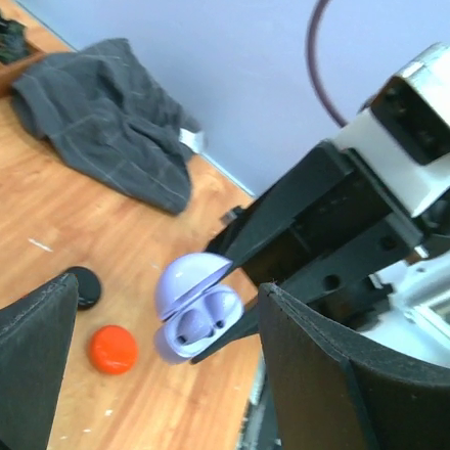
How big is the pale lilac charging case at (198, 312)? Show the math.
True size ≈ 4.5 cm
Edge pixels: (198, 253), (198, 353)
Size in pixels = 353 - 253 = 100 px
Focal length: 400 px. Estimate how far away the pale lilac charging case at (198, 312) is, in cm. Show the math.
Depth = focal length × true size / size in pixels = 400 × 4.5 / 100 = 18.0 cm
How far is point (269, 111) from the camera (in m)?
0.73
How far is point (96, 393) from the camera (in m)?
0.37
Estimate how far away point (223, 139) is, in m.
0.79
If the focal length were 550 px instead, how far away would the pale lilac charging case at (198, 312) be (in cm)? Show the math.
Depth = focal length × true size / size in pixels = 550 × 4.5 / 100 = 24.8 cm
